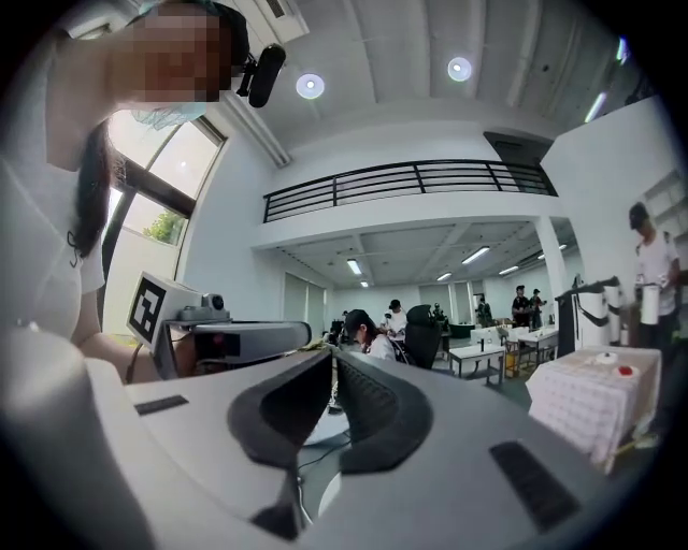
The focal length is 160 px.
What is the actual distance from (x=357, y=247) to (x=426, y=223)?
136.1cm

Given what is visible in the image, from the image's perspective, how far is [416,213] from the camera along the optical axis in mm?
2111

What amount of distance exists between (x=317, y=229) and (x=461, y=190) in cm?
244.7

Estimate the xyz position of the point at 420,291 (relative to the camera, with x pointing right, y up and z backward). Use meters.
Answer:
(2.752, -0.604, -5.043)

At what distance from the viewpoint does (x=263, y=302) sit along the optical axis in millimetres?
3053

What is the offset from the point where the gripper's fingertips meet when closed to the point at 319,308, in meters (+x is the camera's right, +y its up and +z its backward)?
(-0.643, -1.196, -5.530)

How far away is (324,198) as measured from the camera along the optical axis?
280.6 centimetres

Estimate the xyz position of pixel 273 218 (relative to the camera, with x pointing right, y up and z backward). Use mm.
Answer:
(-1305, 1113, -3065)

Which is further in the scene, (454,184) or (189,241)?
(454,184)

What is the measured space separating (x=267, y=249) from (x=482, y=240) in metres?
4.76

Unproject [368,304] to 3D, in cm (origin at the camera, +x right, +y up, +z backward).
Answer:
(101.0, -104.8, -536.5)

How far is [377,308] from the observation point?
207.21 inches

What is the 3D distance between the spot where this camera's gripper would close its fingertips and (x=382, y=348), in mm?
937

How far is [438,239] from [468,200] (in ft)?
3.82

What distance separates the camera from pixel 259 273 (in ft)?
9.83

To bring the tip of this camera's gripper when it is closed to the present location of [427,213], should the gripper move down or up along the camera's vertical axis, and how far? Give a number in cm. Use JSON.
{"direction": "up", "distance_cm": 91.3}

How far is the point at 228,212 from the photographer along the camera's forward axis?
7.471 ft

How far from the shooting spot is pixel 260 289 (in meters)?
3.01

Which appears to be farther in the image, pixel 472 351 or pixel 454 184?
pixel 454 184

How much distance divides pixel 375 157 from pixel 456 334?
5474 millimetres

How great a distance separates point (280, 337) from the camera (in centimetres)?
13.4

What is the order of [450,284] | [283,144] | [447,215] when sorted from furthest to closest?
[450,284] > [283,144] > [447,215]

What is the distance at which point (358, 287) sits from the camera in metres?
5.55

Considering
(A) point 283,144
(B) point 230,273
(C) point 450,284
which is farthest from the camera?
(C) point 450,284

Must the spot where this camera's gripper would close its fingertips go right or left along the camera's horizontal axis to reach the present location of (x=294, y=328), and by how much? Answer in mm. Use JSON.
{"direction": "left", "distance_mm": 33}

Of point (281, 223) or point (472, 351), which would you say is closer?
point (472, 351)

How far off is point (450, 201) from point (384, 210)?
1.01 meters
